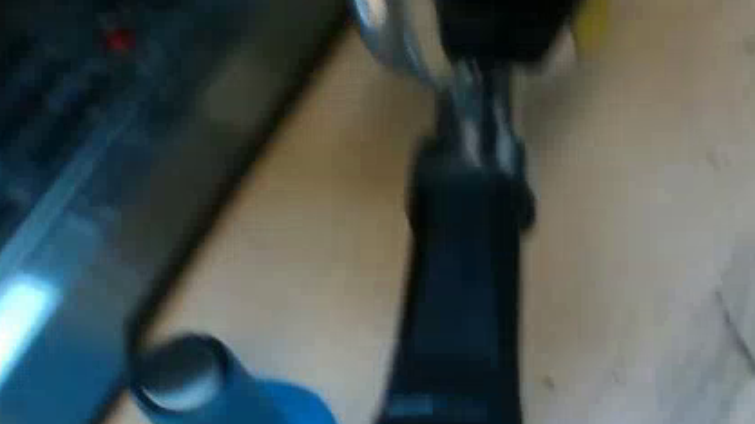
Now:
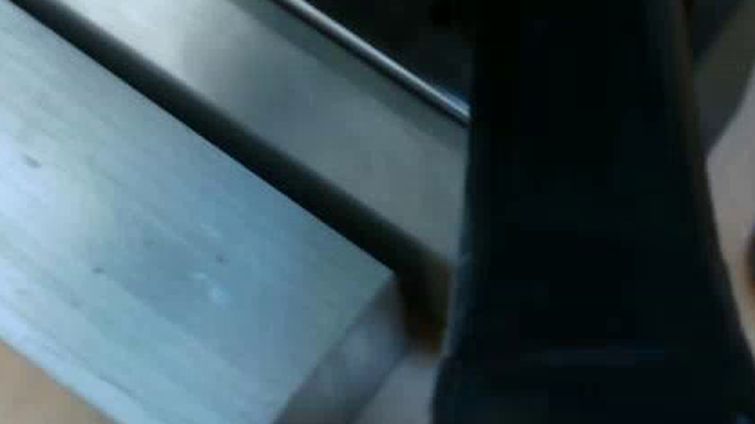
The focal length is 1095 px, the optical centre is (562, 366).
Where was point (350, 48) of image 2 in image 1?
out of view
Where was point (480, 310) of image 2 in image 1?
moved
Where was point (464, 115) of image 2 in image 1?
out of view
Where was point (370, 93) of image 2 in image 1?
out of view
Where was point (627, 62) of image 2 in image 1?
out of view
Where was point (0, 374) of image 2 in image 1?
out of view
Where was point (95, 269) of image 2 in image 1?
out of view
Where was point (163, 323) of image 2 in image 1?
out of view
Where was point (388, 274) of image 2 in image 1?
out of view
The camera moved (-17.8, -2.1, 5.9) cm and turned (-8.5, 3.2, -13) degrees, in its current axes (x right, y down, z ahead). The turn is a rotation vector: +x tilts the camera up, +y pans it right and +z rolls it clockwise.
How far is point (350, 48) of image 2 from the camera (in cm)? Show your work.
Same point in image 1: out of view, so can't triangulate
Depth by eye: about 20.5 cm
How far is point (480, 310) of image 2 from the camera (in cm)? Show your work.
Same point in image 1: it moved, so can't triangulate
Depth by eye: about 8.7 cm
